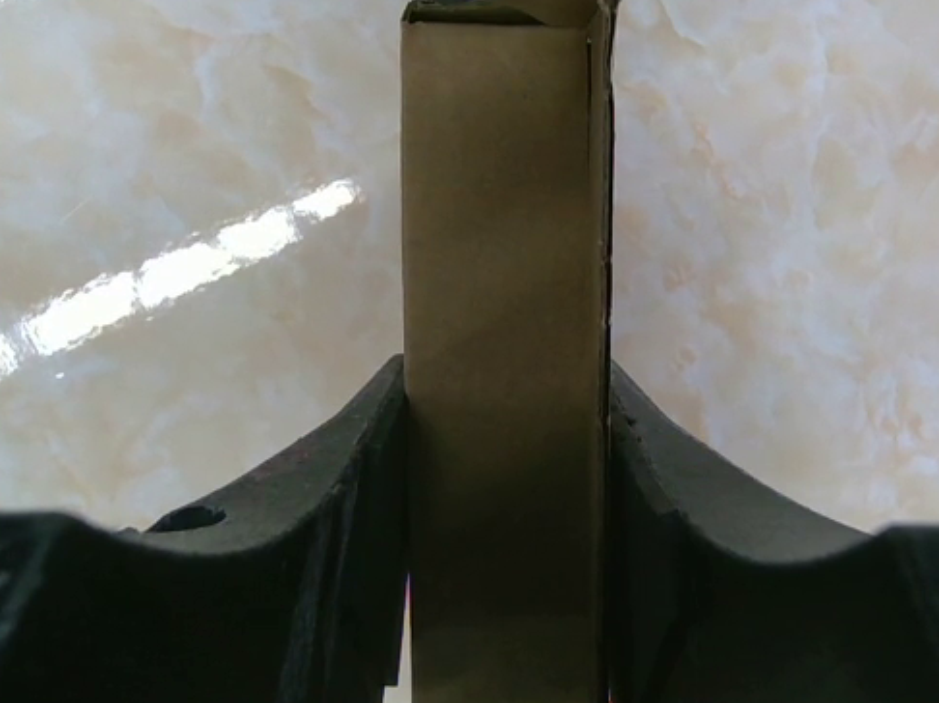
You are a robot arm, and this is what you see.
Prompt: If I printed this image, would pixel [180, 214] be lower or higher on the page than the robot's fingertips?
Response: Higher

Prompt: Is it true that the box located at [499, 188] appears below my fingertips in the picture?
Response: No

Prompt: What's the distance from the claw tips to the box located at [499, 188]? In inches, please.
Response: Approximately 1.8 inches

